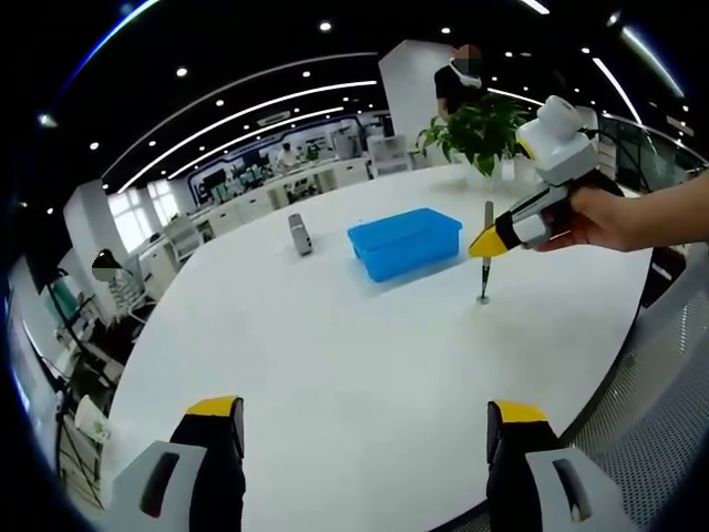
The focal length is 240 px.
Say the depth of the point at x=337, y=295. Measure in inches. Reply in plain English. The distance between the lens and the point at x=337, y=295 is 13.6 in.
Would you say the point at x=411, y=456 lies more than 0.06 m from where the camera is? yes
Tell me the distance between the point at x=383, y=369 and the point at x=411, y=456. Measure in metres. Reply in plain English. From the point at x=383, y=369 to the point at x=411, y=456 it is 0.094 m.
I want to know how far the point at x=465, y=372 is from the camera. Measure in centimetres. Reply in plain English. From the lens, the point at x=465, y=372 is about 19.9 cm away.
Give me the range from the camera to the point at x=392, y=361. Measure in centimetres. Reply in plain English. The z-distance from the camera to the point at x=392, y=361 is 23.1 cm.
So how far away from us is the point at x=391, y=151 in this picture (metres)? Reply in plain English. Measured from the camera, the point at x=391, y=151 is 2.563 m away.
